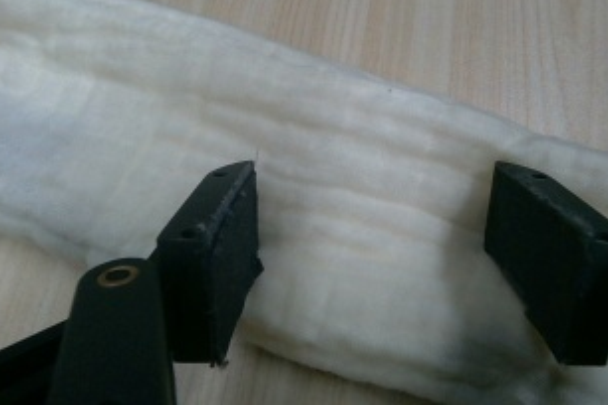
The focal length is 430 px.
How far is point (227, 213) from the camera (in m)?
0.074
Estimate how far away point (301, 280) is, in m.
0.088
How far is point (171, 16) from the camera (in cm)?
11.4
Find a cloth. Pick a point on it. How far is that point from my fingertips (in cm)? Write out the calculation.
Where the fingertips would meet: at (372, 195), depth ≈ 11.4 cm
Cloth: at (114, 128), depth ≈ 10.2 cm
Ahead = object depth − fingertip depth = 10.2 − 11.4 = -1.2 cm
Right of the fingertips ≈ -6.2 cm
Down from the fingertips ≈ -1.7 cm
Distance = √(ahead² + right² + down²) = √((-1.2)² + (-6.2)² + (-1.7)²) = 6.5 cm
